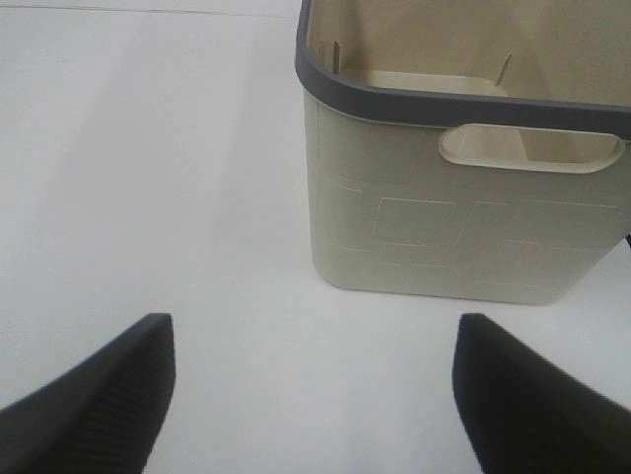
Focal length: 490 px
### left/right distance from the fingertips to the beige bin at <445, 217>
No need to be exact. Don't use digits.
right by eighty-six millimetres

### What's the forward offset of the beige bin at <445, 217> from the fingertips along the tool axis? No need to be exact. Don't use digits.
one hundred eighty-nine millimetres

